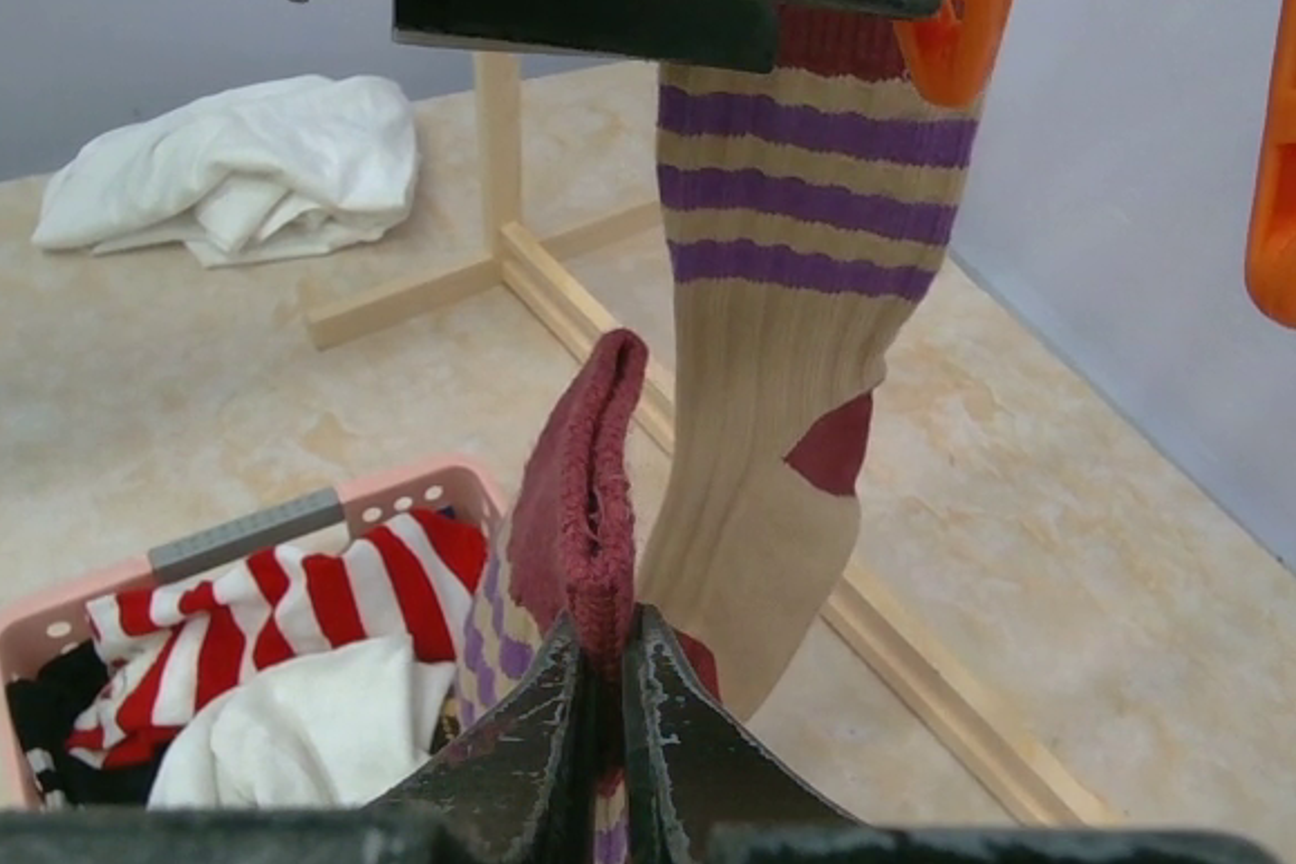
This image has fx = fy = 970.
For someone being photographed and looking back at this camera, is the white cloth @ (269, 175) on their left or right? Right
From the camera's own point of view, is the white cloth @ (269, 175) toward its right or left? Left
